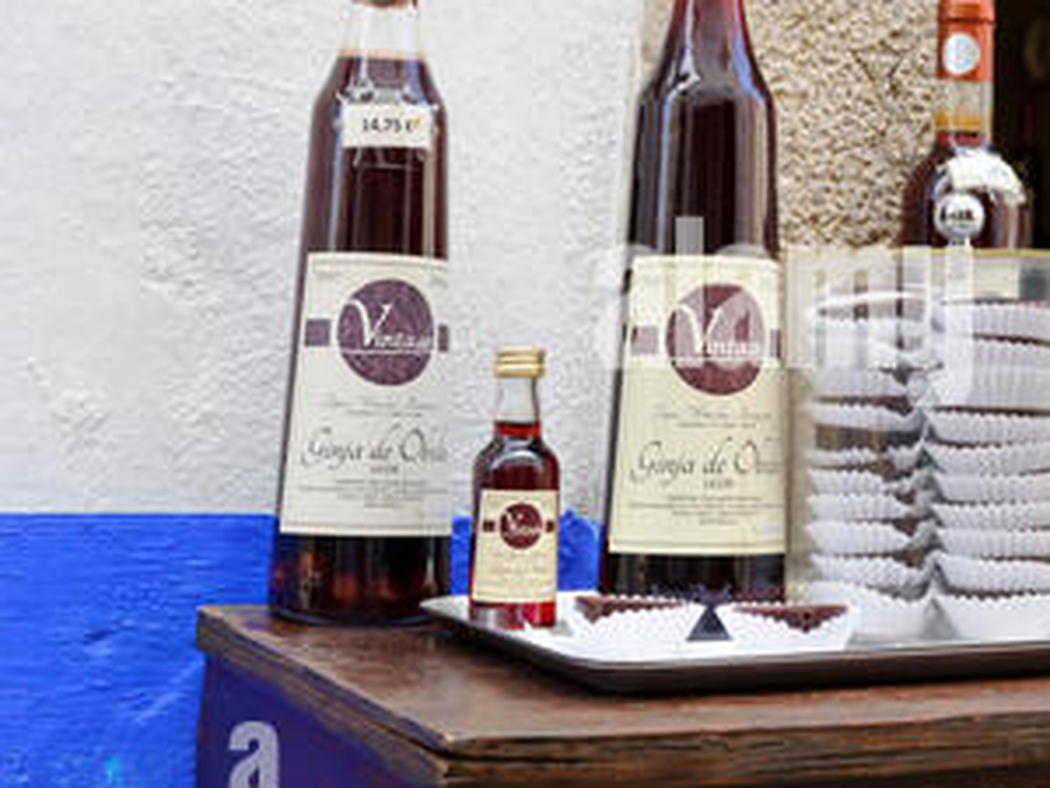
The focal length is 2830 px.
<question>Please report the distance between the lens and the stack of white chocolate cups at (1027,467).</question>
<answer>About 1264 mm from the camera.</answer>
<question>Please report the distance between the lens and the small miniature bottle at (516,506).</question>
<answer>About 1232 mm from the camera.</answer>
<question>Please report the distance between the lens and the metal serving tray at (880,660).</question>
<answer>About 1178 mm from the camera.</answer>
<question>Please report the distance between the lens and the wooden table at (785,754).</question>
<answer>About 1082 mm from the camera.</answer>
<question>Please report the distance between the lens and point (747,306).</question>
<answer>About 1296 mm from the camera.</answer>
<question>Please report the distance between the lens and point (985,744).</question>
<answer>About 1116 mm from the camera.</answer>
